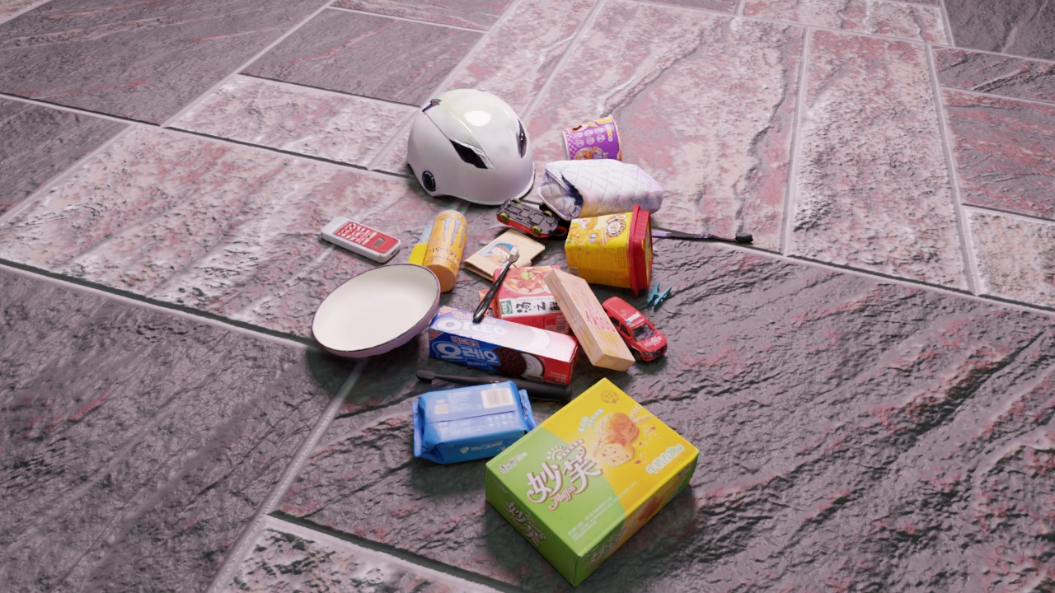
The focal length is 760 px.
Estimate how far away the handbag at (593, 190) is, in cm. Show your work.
Endpoints: (538, 192), (661, 187)
Actual size ≈ 21.1 cm
Size in the image = √((661 - 538)² + (192 - 187)²) = 123 px
Depth = focal length × actual size / size in the image = 760 × 21.1 / 123 = 130.4 cm
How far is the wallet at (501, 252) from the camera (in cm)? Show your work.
Endpoints: (463, 263), (544, 246)
Actual size ≈ 13.4 cm
Size in the image = √((544 - 463)² + (263 - 246)²) = 83 px
Depth = focal length × actual size / size in the image = 760 × 13.4 / 83 = 122.7 cm
